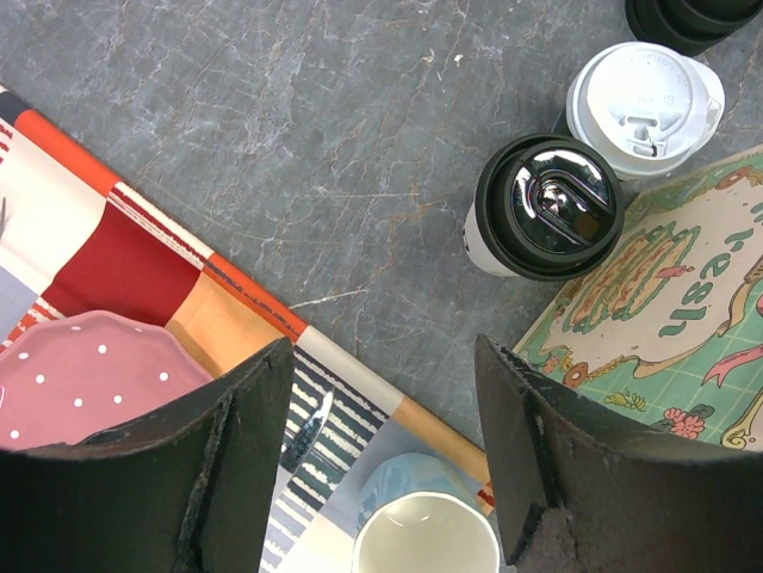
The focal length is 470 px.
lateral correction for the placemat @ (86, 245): Left
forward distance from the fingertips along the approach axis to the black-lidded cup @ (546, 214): 4.7 inches
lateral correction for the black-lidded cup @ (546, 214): Right
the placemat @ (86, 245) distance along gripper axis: 7.1 inches
